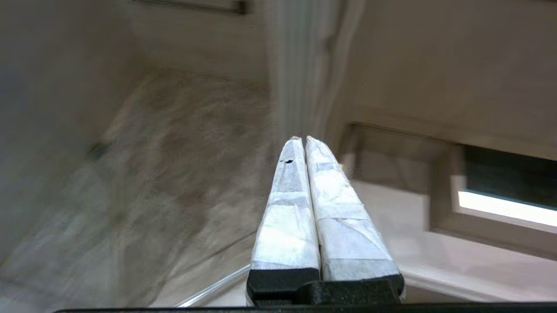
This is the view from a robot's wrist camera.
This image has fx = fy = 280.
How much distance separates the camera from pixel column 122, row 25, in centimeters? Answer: In camera coordinates, pixel column 122, row 25 has a depth of 109.0 cm.
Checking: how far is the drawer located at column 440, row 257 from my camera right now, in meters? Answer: The estimated depth of the drawer located at column 440, row 257 from the camera is 0.674 m.
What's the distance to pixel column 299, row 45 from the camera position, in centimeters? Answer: Pixel column 299, row 45 sits 45.4 cm from the camera.
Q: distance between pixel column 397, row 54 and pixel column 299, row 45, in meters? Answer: A string stretched from pixel column 397, row 54 to pixel column 299, row 45 would measure 0.176 m.
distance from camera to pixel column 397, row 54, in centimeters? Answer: The camera sees pixel column 397, row 54 at a depth of 48.5 cm.
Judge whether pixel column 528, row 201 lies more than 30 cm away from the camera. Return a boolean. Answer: true
